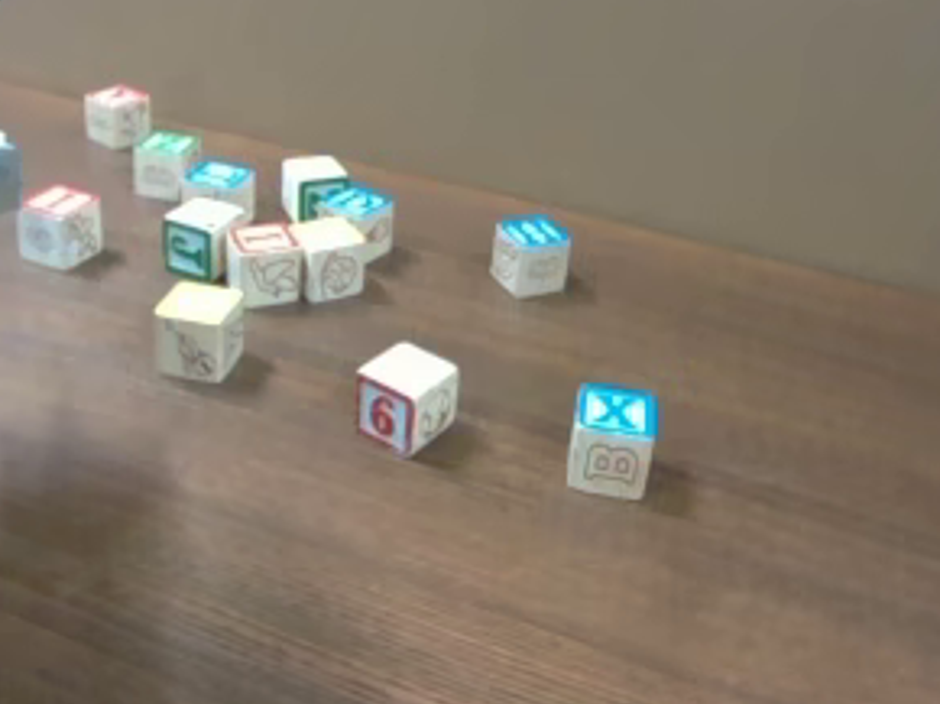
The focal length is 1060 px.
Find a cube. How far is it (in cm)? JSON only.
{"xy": [406, 377], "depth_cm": 41.3}
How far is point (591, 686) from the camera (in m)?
0.323
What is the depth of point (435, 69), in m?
0.653
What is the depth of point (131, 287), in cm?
51.4
